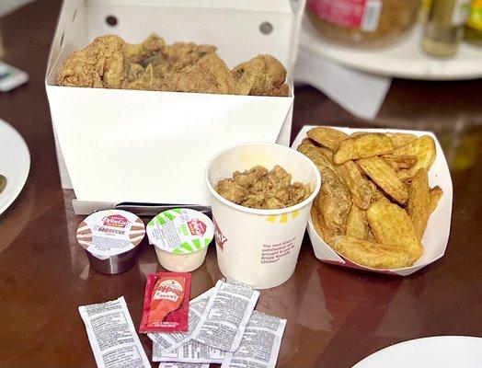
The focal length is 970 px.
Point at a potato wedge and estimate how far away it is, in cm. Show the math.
Position in the image: (328, 195)
Endpoints: (312, 143), (338, 235)
Apparent size = √((338 - 312)² + (235 - 143)²) = 96 px
True size ≈ 9.0 cm
Distance from the camera = focal length · true size / apparent size = 970 · 9.0 / 96 = 90.9 cm
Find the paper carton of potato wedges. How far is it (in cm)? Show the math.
Position in the image: (379, 197)
Endpoints: (311, 125), (429, 263)
Apparent size = √((429 - 311)² + (263 - 125)²) = 182 px
True size ≈ 17.5 cm
Distance from the camera = focal length · true size / apparent size = 970 · 17.5 / 182 = 93.3 cm
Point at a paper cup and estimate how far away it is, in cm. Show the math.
Position in the image: (257, 228)
Endpoints: (257, 287), (262, 143)
Apparent size = √((262 - 257)² + (287 - 143)²) = 144 px
True size ≈ 13.0 cm
Distance from the camera = focal length · true size / apparent size = 970 · 13.0 / 144 = 87.6 cm
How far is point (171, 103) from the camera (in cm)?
90.3
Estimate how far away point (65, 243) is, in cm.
94.5
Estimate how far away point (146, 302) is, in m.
0.86
